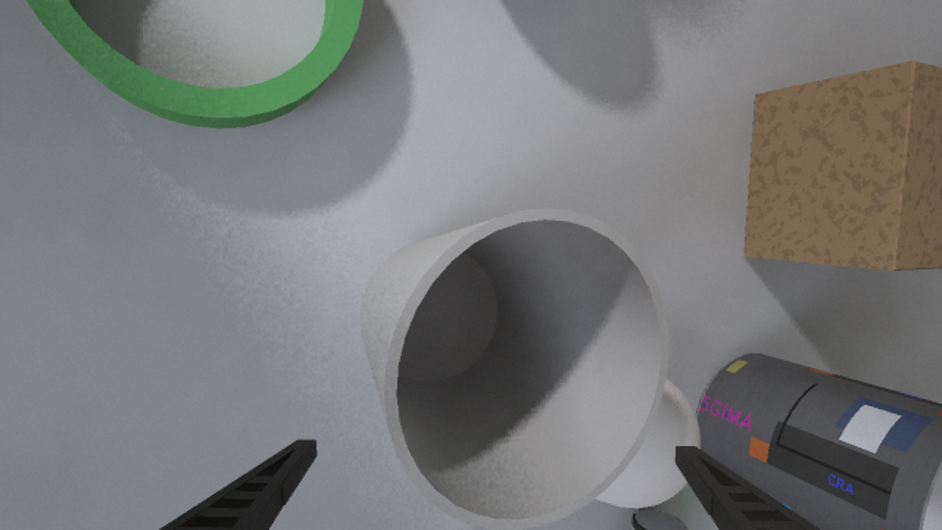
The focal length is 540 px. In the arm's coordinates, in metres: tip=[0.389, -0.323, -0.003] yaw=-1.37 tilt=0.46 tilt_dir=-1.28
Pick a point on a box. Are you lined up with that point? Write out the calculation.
Box: at (850, 171)
Going straight down, the gripper lands at: (400, 364)
Gap right in the picture ~ 0.192 m
Gap up in the picture ~ 0.077 m
Picture right, in the arm's axes = (cos(yaw), sin(yaw)) = (cos(-1.37), sin(-1.37)) = (0.199, -0.980)
Picture up, in the arm's axes = (-sin(yaw), cos(yaw)) = (0.980, 0.199)
Move = gap right * picture right + gap up * picture up = 0.192 * (0.199, -0.980) + 0.077 * (0.980, 0.199) = (0.114, -0.173) m
New position = tip + move = (0.389, -0.323) + (0.114, -0.173) = (0.503, -0.496) m
Length of the move = sqrt(0.114**2 + (-0.173)**2) = 0.207 m
Lined up (within 0.02 m)? 0.207 >= 0.02, so no
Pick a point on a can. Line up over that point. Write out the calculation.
Can: at (826, 443)
Going straight down, the gripper lands at: (400, 364)
Gap right in the picture ~ 0.163 m
Gap up in the picture ~ -0.036 m
Picture right, in the arm's axes = (cos(yaw), sin(yaw)) = (cos(-1.37), sin(-1.37)) = (0.199, -0.980)
Picture up, in the arm's axes = (-sin(yaw), cos(yaw)) = (0.980, 0.199)
Move = gap right * picture right + gap up * picture up = 0.163 * (0.199, -0.980) + (-0.036) * (0.980, 0.199) = (-0.003, -0.167) m
New position = tip + move = (0.389, -0.323) + (-0.003, -0.167) = (0.386, -0.490) m
Length of the move = sqrt((-0.003)**2 + (-0.167)**2) = 0.167 m
Lined up already (within 0.02 m)? 0.167 >= 0.02, so no
